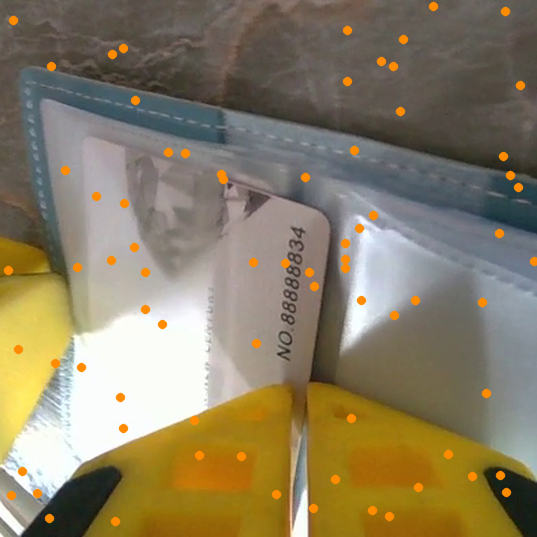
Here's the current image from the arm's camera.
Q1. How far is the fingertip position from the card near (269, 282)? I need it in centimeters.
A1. 2.4

